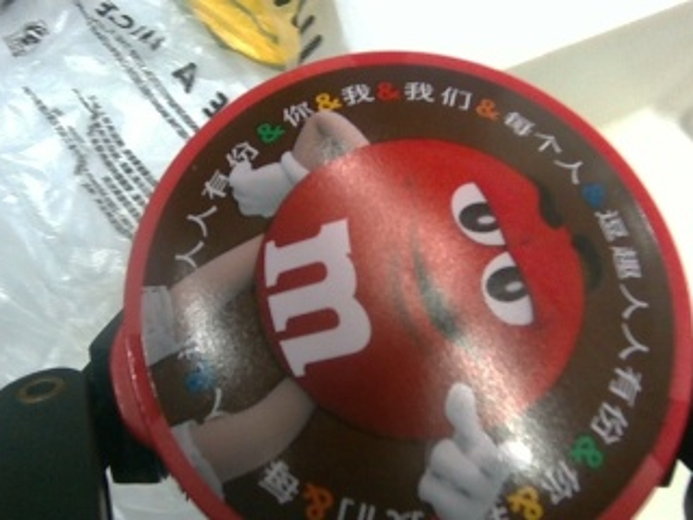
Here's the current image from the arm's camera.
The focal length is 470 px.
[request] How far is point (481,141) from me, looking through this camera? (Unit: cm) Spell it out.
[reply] eight centimetres
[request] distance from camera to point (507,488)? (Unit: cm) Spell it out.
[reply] six centimetres
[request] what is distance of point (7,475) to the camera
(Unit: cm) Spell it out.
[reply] five centimetres
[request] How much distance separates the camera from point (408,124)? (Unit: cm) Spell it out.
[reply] eight centimetres
